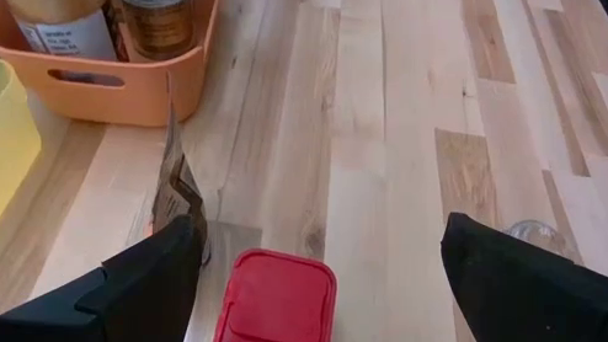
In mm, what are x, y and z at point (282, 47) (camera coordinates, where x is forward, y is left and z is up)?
(381, 21, 119)

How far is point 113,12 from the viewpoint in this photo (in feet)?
0.855

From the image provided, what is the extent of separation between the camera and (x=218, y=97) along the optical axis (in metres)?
0.336

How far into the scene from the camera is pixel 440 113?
36.3 cm

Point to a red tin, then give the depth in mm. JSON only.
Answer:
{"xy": [271, 318], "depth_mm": 169}

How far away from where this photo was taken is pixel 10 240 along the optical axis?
247 millimetres

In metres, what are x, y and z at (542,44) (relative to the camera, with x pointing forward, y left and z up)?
(0.440, -0.258, 0.137)

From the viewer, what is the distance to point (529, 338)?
7.5 centimetres

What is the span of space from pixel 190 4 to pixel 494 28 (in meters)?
0.328

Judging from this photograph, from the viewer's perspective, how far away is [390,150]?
33.2 centimetres

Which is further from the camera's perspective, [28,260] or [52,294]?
[28,260]

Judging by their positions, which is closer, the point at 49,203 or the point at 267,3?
the point at 49,203

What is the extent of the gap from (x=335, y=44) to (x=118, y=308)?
0.367 m

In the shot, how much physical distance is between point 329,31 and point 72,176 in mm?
272

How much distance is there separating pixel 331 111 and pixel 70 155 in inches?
8.26

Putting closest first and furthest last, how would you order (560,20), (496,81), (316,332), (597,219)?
1. (316,332)
2. (597,219)
3. (496,81)
4. (560,20)

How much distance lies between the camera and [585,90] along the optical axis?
40.9 centimetres

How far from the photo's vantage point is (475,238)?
0.091m
